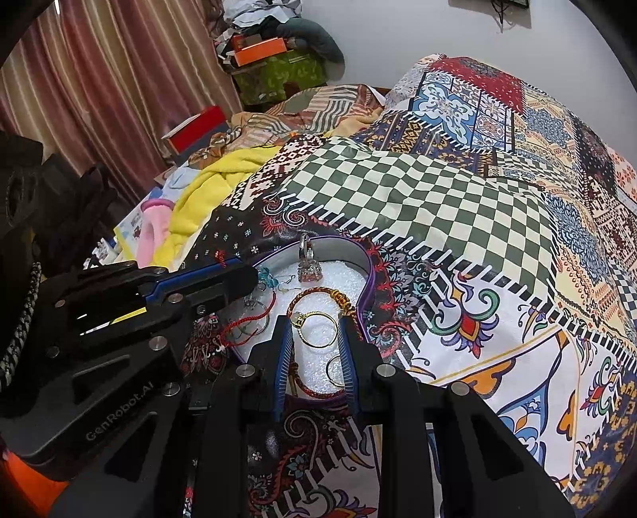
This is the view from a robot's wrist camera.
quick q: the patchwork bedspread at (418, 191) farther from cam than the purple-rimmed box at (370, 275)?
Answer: yes
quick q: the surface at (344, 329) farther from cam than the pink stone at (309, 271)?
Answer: no
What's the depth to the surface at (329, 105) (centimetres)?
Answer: 76.7 cm
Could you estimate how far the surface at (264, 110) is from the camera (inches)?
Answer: 52.9 in
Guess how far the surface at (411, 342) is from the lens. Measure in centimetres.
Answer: 13.7 cm
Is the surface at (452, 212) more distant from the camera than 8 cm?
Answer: yes
